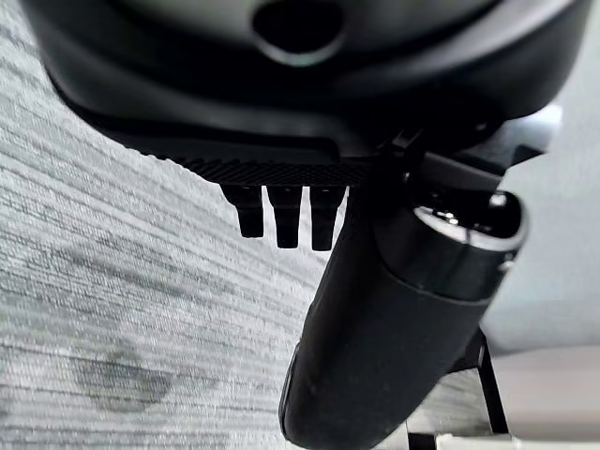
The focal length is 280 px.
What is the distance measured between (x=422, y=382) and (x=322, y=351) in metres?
0.022

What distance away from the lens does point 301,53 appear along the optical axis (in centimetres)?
4.0

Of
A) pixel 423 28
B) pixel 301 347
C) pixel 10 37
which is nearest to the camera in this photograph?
pixel 423 28

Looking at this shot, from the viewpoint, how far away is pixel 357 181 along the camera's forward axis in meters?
0.065

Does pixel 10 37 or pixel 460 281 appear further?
pixel 10 37

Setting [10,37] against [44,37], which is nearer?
[44,37]

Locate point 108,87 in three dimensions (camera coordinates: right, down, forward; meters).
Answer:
(-0.032, -0.023, 0.044)

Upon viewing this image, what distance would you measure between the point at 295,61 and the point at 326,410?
7.7cm

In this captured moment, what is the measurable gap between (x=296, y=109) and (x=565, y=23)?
0.040m

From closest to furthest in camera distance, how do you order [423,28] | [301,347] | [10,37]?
1. [423,28]
2. [301,347]
3. [10,37]

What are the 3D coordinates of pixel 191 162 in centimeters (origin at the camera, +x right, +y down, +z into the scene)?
(-2.8, -1.7, 6.5)

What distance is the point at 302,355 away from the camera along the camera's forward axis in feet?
0.240

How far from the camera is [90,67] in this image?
4.1cm

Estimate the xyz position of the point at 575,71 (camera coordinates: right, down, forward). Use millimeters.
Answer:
(309, -195, 331)

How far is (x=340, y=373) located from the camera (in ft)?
0.212

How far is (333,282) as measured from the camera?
0.062 meters

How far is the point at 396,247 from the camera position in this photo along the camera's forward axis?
0.161ft

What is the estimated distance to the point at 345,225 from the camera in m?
0.066

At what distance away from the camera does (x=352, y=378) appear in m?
0.064

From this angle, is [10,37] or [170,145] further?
[10,37]
